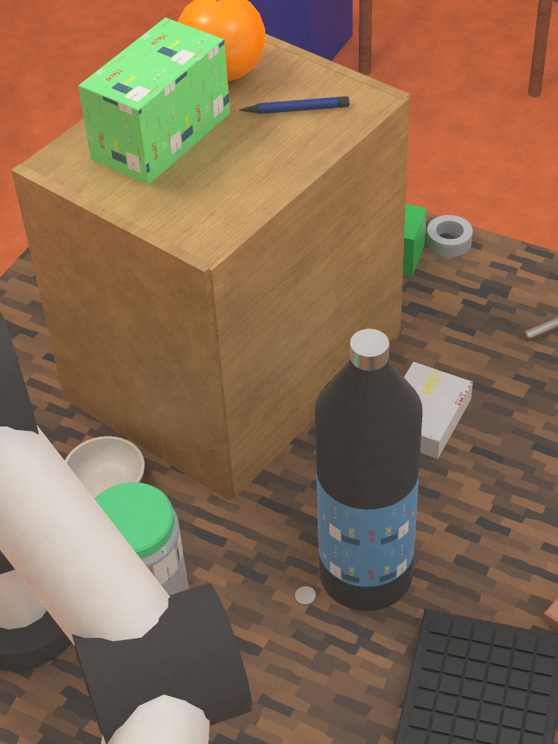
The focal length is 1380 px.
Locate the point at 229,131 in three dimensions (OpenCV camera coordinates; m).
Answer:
(-0.045, -0.219, 1.255)

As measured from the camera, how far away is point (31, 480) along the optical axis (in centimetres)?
86.8

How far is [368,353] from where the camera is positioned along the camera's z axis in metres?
1.058

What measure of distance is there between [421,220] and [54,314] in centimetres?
44.1

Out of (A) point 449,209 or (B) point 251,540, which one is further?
(A) point 449,209

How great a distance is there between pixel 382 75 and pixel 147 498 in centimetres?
206.1

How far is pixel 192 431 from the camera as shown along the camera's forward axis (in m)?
1.316

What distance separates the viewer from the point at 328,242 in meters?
1.275

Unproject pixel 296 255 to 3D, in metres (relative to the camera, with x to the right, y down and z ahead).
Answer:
(0.016, -0.105, 1.238)

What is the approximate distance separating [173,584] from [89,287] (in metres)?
0.283

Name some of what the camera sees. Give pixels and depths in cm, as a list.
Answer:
- box (155, 99): 116.3 cm
- bowl (106, 463): 138.8 cm

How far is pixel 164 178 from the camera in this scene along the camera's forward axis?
3.982 ft

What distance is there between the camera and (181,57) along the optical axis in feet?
3.924

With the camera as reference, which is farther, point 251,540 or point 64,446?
point 64,446

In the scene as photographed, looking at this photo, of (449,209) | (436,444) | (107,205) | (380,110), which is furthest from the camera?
(449,209)

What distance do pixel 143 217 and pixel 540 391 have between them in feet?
1.616

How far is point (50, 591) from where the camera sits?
87.0cm

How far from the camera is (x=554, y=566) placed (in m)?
1.290
